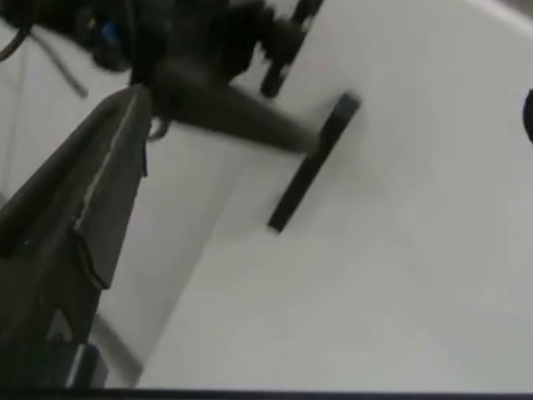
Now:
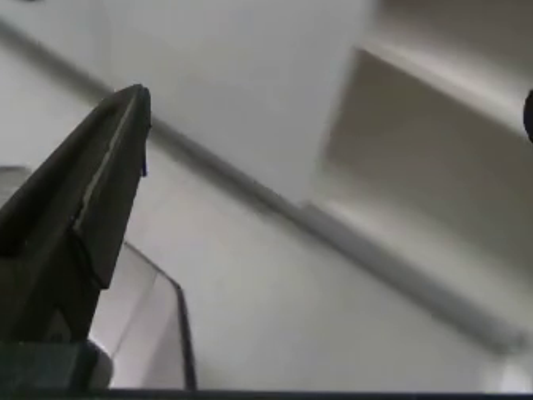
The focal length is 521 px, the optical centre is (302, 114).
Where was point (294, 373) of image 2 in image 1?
out of view
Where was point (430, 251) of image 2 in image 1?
out of view
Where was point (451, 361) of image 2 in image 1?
out of view
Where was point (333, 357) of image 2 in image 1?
out of view
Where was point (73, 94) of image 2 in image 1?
out of view
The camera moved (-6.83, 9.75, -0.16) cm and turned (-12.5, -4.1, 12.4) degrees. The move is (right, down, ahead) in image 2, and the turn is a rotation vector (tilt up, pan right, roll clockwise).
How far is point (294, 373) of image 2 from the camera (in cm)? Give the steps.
Same point in image 1: out of view, so can't triangulate
Depth by eye ≈ 68.9 cm
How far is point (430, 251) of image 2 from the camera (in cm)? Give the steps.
Same point in image 1: out of view, so can't triangulate
Depth by eye ≈ 72.1 cm
